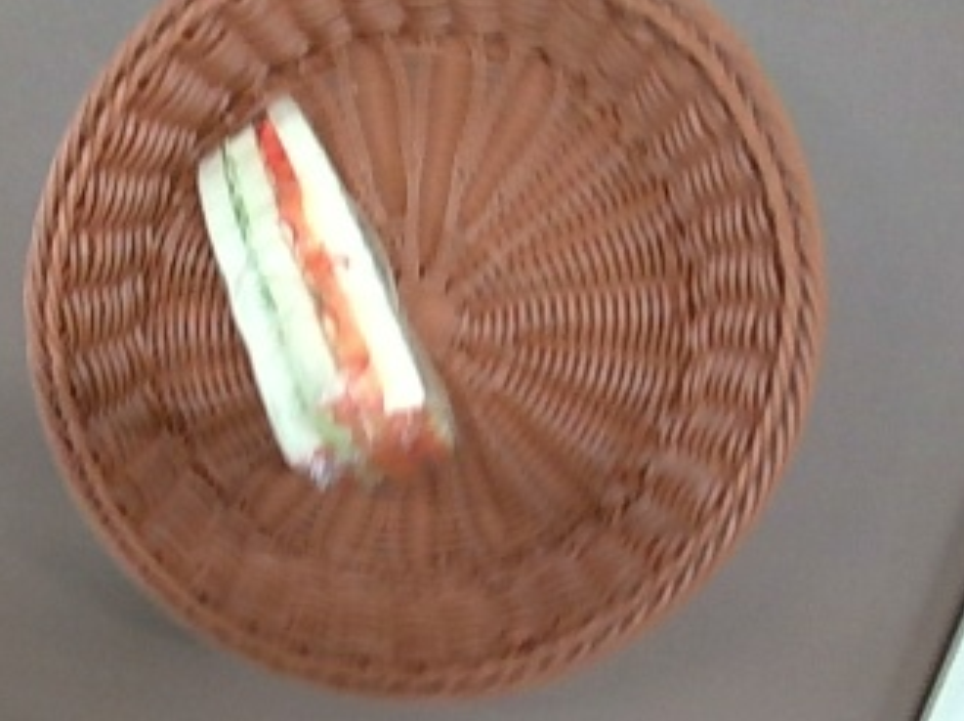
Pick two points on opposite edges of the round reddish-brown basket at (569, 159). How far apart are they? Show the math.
Physical size ~ 28.9 cm
Edges: (27, 297), (821, 297)
Size in the image = 821 - 27 = 794 px
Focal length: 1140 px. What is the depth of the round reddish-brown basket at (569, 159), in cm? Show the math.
Distance from the camera = focal length * physical size / size in the image = 1140 * 28.9 / 794 = 41.5 cm
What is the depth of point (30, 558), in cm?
50.7
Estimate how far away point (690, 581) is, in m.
0.436
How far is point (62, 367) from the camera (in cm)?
42.7
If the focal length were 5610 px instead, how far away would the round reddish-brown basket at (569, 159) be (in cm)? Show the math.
Distance from the camera = focal length * physical size / size in the image = 5610 * 28.9 / 794 = 204.2 cm
